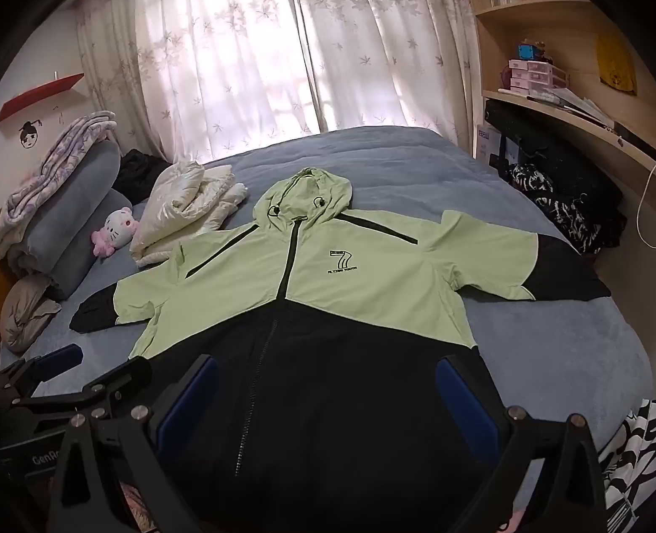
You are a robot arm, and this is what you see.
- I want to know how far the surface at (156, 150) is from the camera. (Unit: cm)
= 123.7
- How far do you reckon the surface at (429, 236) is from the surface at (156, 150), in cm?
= 164.1
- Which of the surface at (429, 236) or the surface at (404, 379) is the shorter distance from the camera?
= surface at (404, 379)
